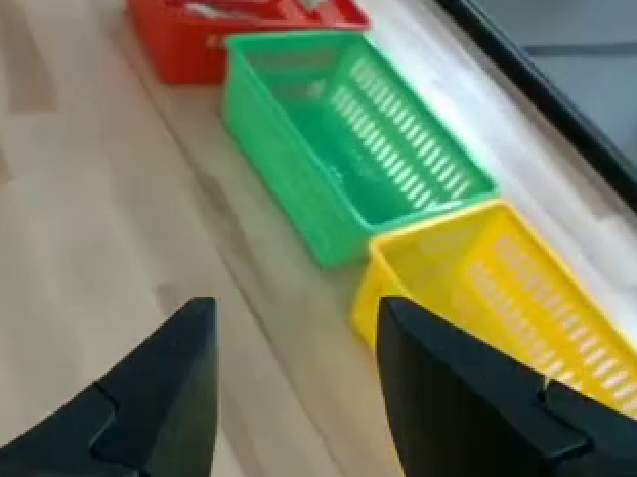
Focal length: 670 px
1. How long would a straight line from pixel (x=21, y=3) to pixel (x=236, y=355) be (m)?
About 0.279 m.
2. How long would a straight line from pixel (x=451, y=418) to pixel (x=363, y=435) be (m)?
About 0.255 m.
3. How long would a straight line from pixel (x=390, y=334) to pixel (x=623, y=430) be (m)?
About 0.039 m.
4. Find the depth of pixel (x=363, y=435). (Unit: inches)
About 12.8 in.
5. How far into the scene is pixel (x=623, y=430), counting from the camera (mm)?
About 67 mm.
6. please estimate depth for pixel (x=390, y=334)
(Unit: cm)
About 10.1 cm.
